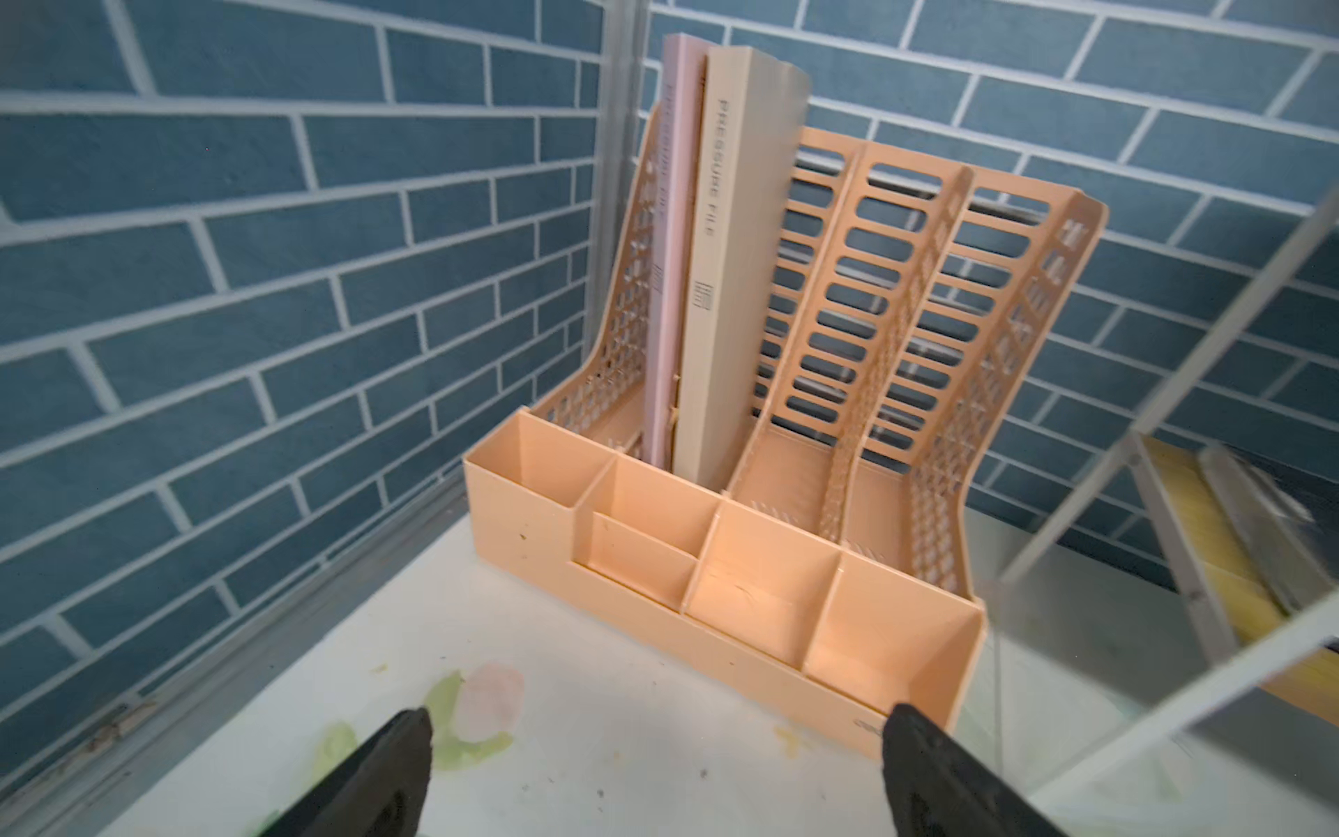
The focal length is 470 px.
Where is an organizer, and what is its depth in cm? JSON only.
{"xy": [797, 579], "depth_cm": 31.4}
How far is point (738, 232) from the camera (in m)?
0.266
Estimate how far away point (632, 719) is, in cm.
28.8
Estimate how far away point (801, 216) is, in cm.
45.3
